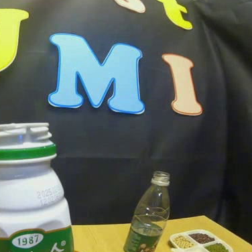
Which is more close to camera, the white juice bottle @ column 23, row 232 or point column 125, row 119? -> the white juice bottle @ column 23, row 232
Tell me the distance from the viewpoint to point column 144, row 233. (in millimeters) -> 329 mm
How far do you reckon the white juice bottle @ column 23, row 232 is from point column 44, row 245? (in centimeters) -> 1.4 cm
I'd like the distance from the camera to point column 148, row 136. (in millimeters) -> 736 mm
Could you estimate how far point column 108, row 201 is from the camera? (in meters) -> 0.666 m
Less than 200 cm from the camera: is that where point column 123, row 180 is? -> yes
